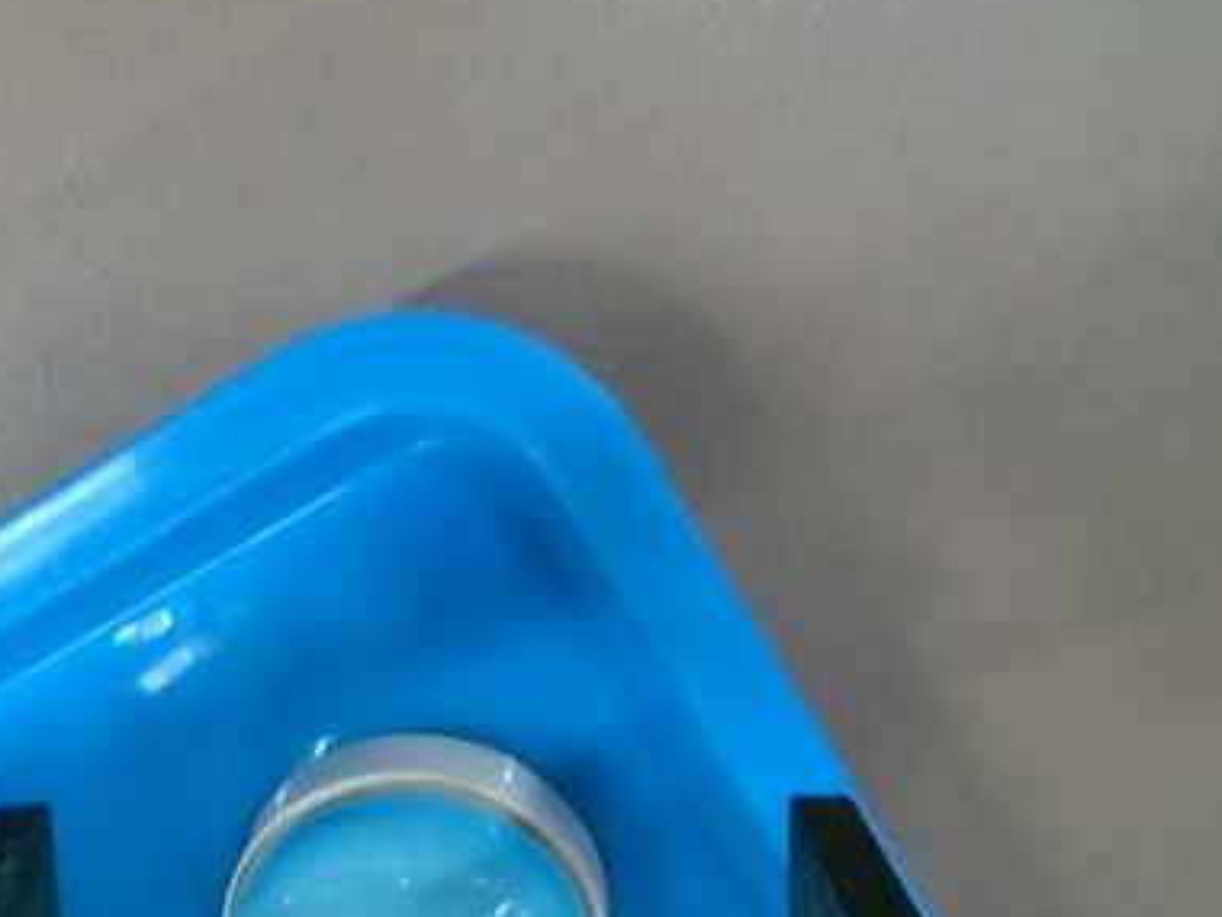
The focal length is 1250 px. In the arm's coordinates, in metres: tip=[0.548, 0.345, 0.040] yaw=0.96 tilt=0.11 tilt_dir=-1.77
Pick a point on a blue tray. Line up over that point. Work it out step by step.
Blue tray: at (406, 526)
Spot straight below the gripper: (460, 689)
Error right in the picture ≈ -0.007 m
Error up in the picture ≈ 0.028 m
Picture right, in the arm's axes = (cos(yaw), sin(yaw)) = (cos(0.96), sin(0.96)) = (0.574, 0.819)
Picture up, in the arm's axes = (-sin(yaw), cos(yaw)) = (-0.819, 0.574)
Move = error right · picture right + error up · picture up = -0.007 · (0.574, 0.819) + 0.028 · (-0.819, 0.574) = (-0.027, 0.010) m
New position = tip + move = (0.548, 0.345) + (-0.027, 0.010) = (0.521, 0.355) m
Length of the move = √((-0.027)² + 0.010²) = 0.029 m
Lined up before moving (within 0.02 m)? 0.029 ≥ 0.02, so no
